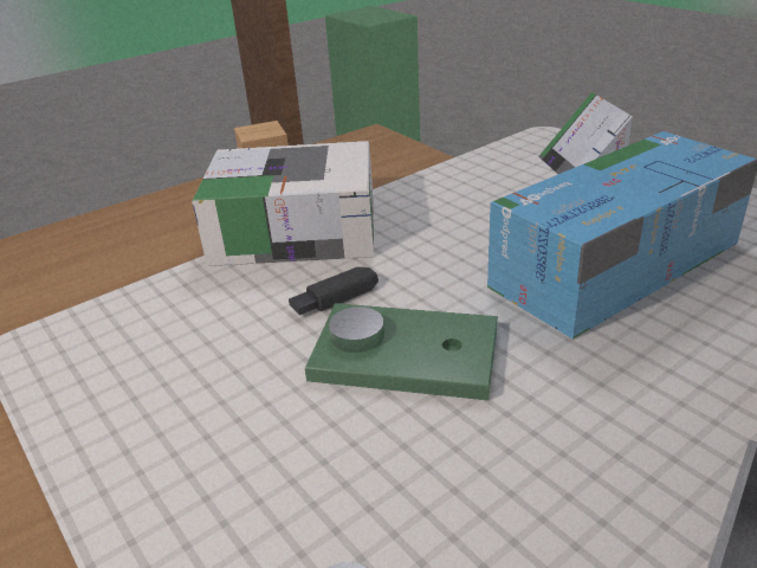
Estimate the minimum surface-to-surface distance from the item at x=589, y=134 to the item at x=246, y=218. 137 millimetres
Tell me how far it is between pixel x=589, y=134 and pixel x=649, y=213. 175 millimetres
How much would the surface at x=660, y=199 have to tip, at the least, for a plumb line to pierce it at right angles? 1 deg
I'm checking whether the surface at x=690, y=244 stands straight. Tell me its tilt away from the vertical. 0 deg
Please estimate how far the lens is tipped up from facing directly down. 57 deg
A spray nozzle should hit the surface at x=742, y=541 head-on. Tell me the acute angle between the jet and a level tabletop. 90 deg
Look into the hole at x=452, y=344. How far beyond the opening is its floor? 4 millimetres
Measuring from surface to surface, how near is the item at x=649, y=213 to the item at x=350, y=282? 60 millimetres
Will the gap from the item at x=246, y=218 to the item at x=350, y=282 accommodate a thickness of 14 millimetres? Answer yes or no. Yes
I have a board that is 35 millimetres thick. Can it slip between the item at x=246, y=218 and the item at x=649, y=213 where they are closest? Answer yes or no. Yes
